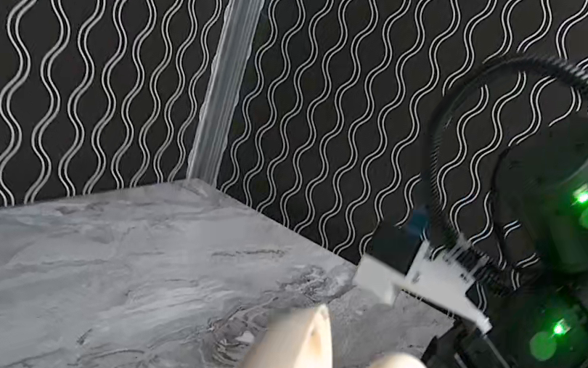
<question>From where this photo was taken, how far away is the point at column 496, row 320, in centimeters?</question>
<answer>Roughly 27.7 centimeters</answer>
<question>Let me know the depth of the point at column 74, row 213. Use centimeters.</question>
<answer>Roughly 66.2 centimeters</answer>
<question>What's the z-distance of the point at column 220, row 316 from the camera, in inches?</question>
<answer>Roughly 21.6 inches</answer>
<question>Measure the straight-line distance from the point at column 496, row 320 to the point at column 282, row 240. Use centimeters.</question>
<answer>Roughly 52.0 centimeters</answer>
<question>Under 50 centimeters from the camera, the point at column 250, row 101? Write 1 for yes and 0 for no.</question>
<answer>0</answer>
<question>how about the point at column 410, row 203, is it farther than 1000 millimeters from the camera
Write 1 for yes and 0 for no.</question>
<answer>0</answer>
